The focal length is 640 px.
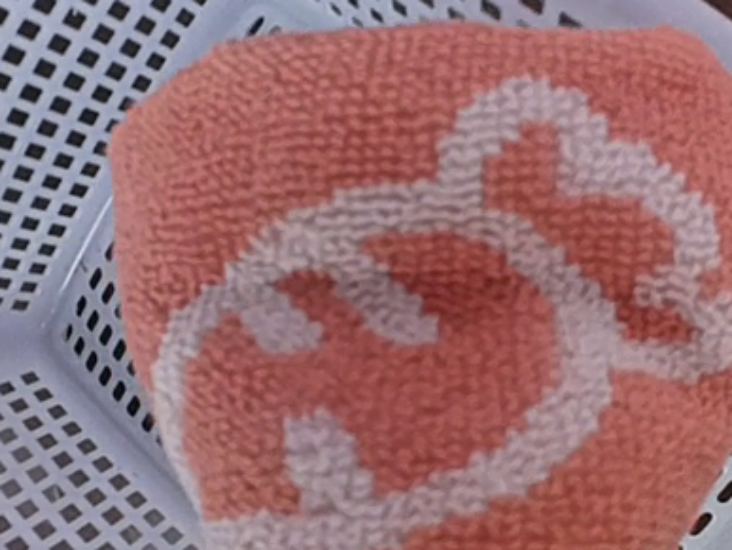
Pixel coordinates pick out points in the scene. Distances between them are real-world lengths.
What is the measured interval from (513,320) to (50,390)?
24.3cm

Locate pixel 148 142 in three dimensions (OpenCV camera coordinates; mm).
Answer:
(-23, -14, 65)

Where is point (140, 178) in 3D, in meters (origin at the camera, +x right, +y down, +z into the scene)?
(-0.024, -0.010, 0.065)

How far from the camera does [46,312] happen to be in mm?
262

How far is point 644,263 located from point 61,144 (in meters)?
0.218

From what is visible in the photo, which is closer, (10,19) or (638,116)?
(638,116)

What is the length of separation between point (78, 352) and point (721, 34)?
0.264 meters

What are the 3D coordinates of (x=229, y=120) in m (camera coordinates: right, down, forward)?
(-0.013, -0.015, 0.060)

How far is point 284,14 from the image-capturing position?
0.729 ft

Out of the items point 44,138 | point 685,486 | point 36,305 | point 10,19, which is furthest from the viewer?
point 36,305

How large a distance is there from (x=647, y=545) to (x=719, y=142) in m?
0.038

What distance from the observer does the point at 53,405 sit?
0.239m

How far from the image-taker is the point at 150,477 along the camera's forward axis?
0.237m

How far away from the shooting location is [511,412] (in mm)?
50

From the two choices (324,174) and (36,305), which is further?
(36,305)

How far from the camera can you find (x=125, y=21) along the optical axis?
19.7 centimetres

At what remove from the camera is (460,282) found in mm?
57

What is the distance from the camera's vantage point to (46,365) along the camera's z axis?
9.94 inches

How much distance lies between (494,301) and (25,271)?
0.805ft

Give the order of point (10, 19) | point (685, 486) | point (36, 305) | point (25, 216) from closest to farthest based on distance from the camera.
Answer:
point (685, 486)
point (10, 19)
point (25, 216)
point (36, 305)

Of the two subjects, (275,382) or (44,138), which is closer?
(275,382)

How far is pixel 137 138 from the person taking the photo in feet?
0.217

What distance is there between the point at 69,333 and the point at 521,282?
255 mm
